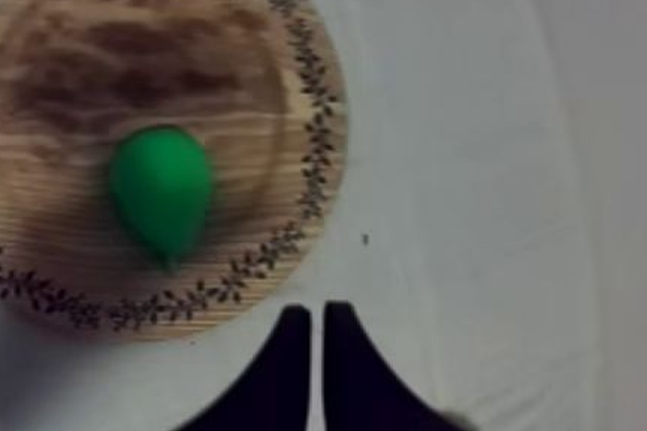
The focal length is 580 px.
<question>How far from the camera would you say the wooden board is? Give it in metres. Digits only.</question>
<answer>0.339</answer>
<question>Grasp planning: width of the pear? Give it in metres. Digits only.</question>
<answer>0.071</answer>
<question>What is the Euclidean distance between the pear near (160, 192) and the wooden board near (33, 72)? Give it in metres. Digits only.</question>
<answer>0.126</answer>
